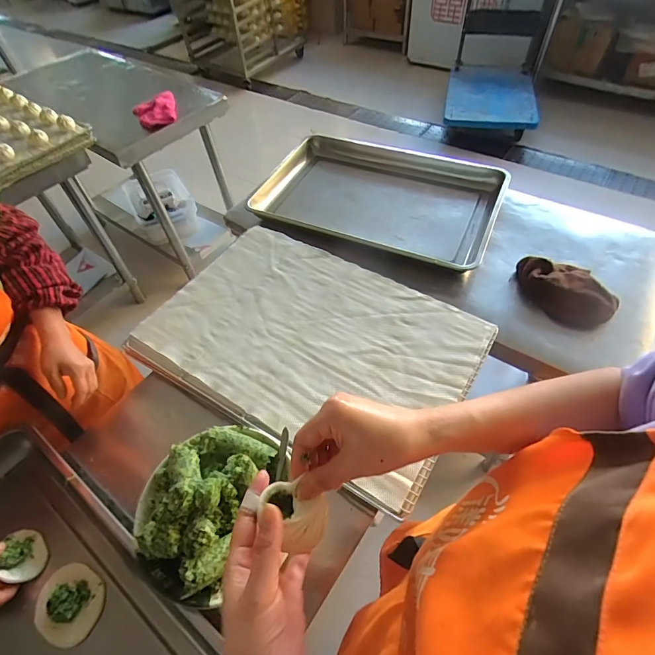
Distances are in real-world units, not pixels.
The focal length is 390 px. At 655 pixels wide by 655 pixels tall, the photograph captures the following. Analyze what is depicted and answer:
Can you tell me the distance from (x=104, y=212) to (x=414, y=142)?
6.009ft

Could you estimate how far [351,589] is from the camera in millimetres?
1145

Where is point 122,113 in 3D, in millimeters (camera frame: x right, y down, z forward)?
(-766, -801, 1468)

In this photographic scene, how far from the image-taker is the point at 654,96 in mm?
1883

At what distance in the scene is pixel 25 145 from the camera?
1090 mm

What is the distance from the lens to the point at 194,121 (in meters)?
1.264

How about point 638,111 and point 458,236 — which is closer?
point 458,236

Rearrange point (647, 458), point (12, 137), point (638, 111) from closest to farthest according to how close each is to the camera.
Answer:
point (647, 458), point (12, 137), point (638, 111)

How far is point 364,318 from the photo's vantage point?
747 millimetres

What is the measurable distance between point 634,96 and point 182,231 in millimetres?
2253

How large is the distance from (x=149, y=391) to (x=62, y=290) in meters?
0.326

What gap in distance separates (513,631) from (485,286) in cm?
68.7

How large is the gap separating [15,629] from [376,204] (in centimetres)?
103.4

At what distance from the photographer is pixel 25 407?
2.043 feet

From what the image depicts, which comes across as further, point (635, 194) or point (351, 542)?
point (635, 194)

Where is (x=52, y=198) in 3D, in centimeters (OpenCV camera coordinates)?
(-111.1, -52.3, 158.5)

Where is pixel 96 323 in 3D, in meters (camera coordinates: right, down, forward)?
(-0.960, -0.018, 1.628)

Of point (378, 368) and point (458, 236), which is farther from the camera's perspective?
point (458, 236)

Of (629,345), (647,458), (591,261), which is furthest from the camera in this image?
(591,261)

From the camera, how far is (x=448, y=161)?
1.023 metres

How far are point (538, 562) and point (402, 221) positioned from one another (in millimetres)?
854

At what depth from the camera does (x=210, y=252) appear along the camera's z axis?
1743mm

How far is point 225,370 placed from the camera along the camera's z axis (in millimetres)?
699
